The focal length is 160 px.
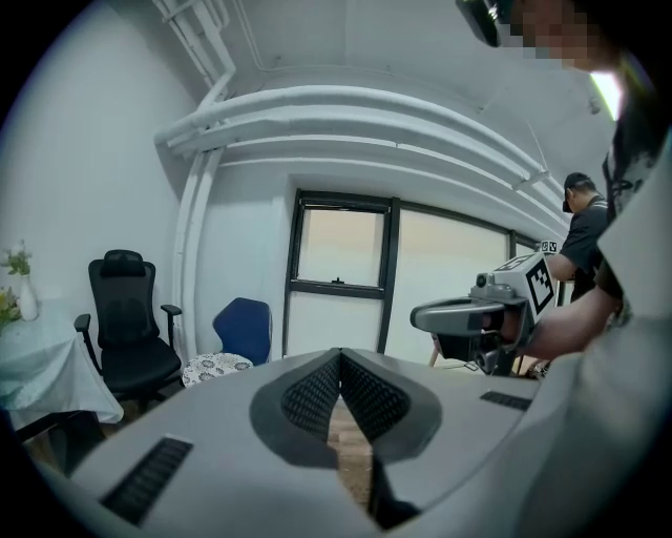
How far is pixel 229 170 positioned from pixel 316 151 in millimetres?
815

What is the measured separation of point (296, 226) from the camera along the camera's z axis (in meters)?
1.410

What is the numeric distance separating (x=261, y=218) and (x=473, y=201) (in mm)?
1857

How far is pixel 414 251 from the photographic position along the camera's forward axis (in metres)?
1.410

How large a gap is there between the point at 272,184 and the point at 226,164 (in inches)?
23.37

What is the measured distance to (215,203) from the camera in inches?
45.26

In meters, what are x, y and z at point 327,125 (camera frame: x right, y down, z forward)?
(-0.062, -0.930, 0.815)

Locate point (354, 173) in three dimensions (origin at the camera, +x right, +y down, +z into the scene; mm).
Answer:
(138, -747, 1125)

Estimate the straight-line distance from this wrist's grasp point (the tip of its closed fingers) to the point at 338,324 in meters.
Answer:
1.418

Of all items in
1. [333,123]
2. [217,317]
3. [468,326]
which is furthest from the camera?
[217,317]

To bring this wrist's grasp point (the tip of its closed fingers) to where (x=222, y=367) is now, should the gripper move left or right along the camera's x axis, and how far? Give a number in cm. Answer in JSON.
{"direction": "left", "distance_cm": 68.4}

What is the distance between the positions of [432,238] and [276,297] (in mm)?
1531

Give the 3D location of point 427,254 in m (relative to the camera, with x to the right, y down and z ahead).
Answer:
(0.884, -0.142, 1.410)

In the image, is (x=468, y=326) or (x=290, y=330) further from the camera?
(x=290, y=330)

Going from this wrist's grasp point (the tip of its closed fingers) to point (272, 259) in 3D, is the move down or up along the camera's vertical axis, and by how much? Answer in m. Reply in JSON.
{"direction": "up", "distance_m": 0.131}

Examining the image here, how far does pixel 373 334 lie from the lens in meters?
1.441

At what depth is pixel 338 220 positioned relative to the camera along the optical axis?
147.2cm

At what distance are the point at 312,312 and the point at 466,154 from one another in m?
1.842

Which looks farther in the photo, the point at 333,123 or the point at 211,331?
the point at 211,331

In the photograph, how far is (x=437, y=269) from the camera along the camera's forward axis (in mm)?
1410

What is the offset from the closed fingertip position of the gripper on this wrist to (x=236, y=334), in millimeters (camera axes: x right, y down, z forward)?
(-667, 378, 794)

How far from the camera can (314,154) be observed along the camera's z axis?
44.47 inches

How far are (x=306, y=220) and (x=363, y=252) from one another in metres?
0.639

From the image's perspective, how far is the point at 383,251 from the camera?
142.5 cm

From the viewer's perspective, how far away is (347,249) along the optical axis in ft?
4.853

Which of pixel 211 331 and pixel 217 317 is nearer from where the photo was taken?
pixel 217 317

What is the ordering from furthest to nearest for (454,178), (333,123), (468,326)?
(454,178)
(333,123)
(468,326)
